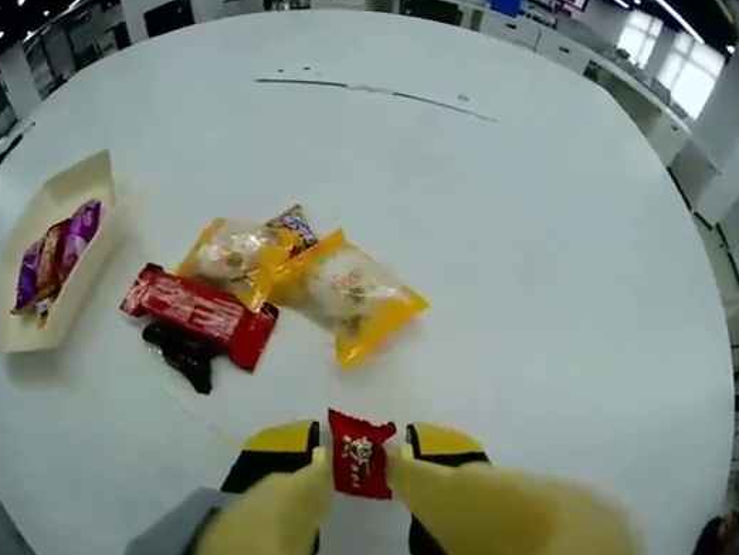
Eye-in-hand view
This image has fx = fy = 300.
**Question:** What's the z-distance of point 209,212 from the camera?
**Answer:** 18.7cm.

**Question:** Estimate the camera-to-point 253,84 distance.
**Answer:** 29.4cm.

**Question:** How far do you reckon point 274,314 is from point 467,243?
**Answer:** 12.7cm.

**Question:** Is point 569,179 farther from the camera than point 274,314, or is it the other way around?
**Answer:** Point 569,179.

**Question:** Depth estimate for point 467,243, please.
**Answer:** 18.8cm.

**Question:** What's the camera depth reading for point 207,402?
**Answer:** 12.7cm.

